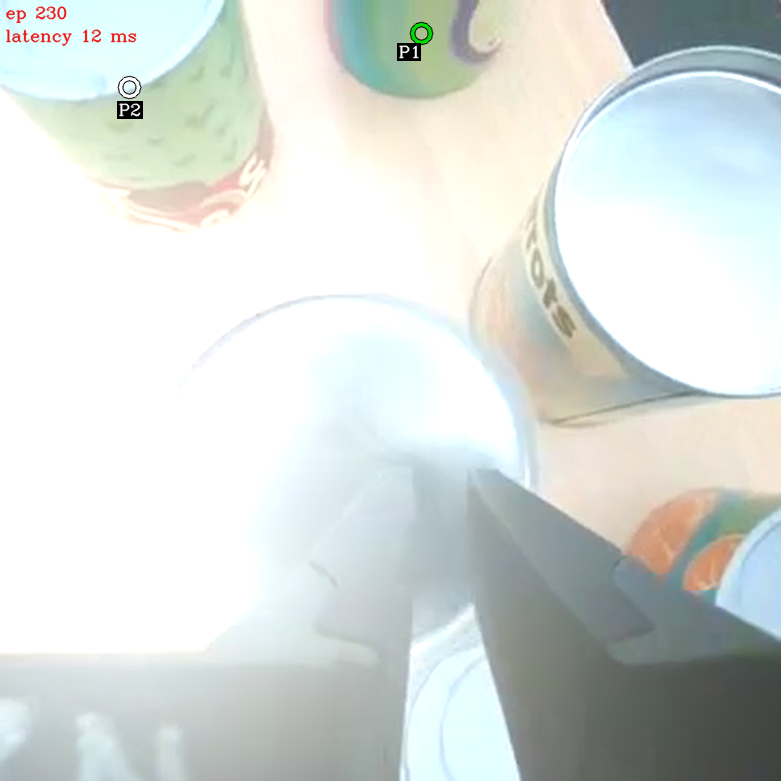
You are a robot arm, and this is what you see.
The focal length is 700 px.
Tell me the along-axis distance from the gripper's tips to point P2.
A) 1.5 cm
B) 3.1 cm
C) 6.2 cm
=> C) 6.2 cm
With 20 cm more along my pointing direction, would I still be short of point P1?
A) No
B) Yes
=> A) No
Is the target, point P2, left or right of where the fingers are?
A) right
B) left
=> B) left
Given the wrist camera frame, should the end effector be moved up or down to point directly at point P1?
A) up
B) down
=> A) up
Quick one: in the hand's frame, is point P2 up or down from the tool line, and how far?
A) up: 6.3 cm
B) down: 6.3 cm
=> A) up: 6.3 cm
